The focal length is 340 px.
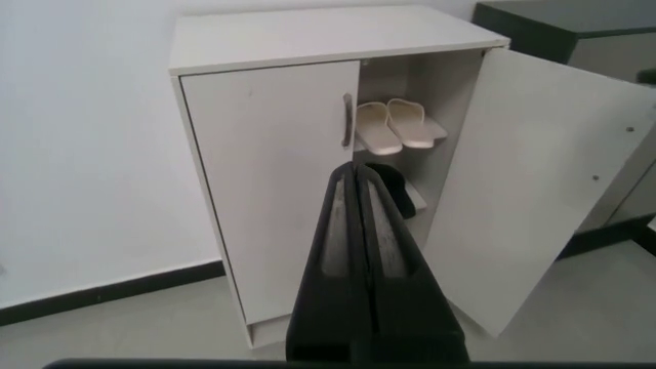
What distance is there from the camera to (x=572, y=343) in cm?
105.4

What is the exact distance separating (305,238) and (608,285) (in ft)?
4.053

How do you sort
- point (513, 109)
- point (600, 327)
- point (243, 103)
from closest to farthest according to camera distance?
point (243, 103) < point (513, 109) < point (600, 327)

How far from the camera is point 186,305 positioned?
93.4 centimetres

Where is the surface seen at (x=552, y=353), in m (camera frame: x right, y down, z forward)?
(0.685, 0.499, 1.012)

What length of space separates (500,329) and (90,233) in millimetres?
964

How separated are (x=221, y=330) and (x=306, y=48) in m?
0.768

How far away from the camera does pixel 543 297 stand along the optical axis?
45.09 inches

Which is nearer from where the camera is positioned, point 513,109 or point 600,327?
point 513,109

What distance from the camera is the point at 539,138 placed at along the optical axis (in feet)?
1.663

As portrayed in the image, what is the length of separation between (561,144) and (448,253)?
0.348 metres

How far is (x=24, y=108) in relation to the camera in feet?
1.954

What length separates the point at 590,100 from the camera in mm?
437

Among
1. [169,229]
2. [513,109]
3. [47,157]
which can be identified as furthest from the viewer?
[169,229]

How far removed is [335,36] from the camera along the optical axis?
489mm

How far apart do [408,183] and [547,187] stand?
0.355 meters

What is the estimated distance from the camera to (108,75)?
0.602m

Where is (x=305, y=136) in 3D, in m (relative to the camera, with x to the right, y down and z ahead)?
(-0.032, -0.077, 0.492)

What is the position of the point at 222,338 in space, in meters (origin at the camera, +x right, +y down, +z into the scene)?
(-0.276, 0.394, 0.879)

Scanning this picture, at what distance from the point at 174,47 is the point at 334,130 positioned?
24.0 cm

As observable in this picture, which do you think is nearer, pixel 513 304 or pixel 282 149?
pixel 282 149

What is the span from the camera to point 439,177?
72.6 cm

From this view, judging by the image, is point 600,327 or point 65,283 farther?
point 600,327
